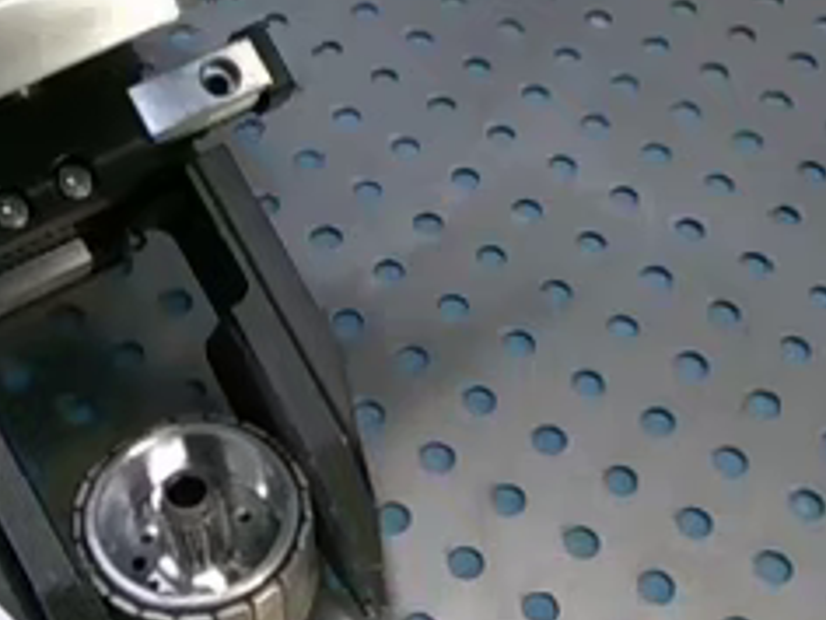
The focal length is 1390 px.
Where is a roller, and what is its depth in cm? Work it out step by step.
Pixel: (197, 562)
Endpoints: (109, 605), (309, 496)
Size in the image = sqrt((309 - 109)^2 + (605 - 496)^2) = 228 px
Physical size ≈ 3.4 cm
Distance from the camera = focal length * physical size / size in the image = 1390 * 3.4 / 228 = 20.7 cm
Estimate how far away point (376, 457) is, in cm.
25.1
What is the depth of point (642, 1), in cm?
32.0
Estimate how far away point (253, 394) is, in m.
0.228
